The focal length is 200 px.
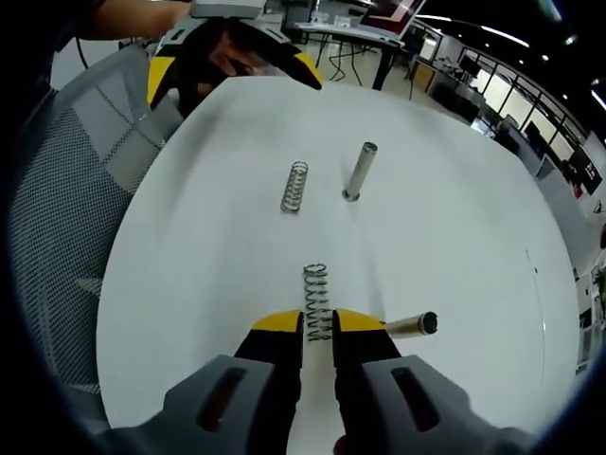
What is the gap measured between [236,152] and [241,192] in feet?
0.209

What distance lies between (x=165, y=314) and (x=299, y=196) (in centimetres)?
14.2

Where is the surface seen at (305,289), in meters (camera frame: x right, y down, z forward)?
(-0.004, 0.043, 0.130)

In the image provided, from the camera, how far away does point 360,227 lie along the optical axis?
16.4 centimetres

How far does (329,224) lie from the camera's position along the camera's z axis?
0.162 meters

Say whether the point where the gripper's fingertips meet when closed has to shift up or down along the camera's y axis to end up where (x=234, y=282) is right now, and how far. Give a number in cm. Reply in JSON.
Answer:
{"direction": "up", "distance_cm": 2.3}

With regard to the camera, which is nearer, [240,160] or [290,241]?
[290,241]

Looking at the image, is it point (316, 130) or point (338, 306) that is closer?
point (338, 306)

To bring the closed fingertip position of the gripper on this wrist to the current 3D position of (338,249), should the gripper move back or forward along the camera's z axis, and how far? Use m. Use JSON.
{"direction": "forward", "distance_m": 0.025}

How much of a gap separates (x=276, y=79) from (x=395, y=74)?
4.862 metres

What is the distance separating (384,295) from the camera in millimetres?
134

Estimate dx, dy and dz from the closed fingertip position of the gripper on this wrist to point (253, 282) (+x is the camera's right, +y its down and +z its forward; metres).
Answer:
(-0.043, -0.023, 0.002)

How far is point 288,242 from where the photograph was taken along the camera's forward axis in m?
0.148

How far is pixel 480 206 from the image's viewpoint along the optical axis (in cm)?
21.7

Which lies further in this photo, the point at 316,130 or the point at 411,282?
the point at 316,130

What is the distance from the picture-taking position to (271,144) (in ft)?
0.698

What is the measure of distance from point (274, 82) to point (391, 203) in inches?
14.27

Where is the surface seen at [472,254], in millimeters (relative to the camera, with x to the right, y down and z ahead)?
(176, 32, 166)

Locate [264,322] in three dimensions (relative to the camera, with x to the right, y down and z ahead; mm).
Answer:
(-23, 49, 90)

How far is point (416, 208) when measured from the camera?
0.617 feet

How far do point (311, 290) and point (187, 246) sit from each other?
3.93 inches

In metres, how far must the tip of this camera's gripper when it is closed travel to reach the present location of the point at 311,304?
0.011

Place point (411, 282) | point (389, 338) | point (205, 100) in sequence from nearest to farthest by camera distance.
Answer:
point (389, 338), point (411, 282), point (205, 100)

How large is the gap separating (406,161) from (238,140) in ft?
0.701

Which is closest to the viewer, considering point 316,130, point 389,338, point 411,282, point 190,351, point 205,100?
point 389,338

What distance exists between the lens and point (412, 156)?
0.245m

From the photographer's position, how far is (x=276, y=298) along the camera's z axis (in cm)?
12.4
